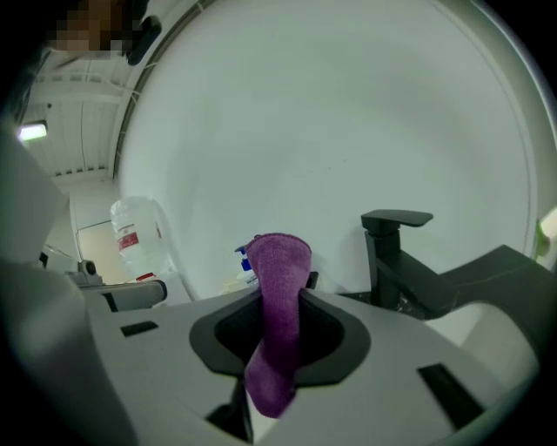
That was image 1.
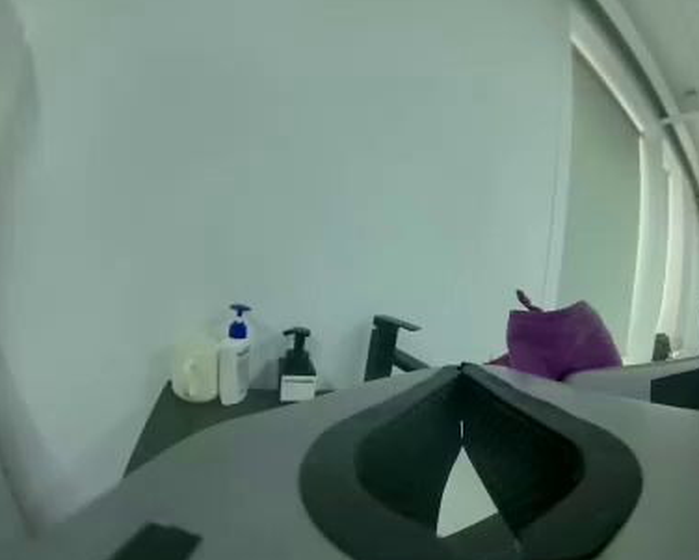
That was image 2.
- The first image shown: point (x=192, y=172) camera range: 38.5 centimetres
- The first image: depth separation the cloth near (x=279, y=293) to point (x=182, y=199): 35.7 centimetres
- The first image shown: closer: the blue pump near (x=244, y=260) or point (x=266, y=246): point (x=266, y=246)
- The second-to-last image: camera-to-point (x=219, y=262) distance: 42.4 centimetres
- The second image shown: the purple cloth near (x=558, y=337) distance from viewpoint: 12.2 centimetres
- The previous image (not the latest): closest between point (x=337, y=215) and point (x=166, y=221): point (x=337, y=215)
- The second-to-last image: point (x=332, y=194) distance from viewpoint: 23.9 centimetres
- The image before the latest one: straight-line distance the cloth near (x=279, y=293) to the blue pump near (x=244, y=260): 23.2 centimetres
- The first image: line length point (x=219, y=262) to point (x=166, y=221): 40.9 centimetres
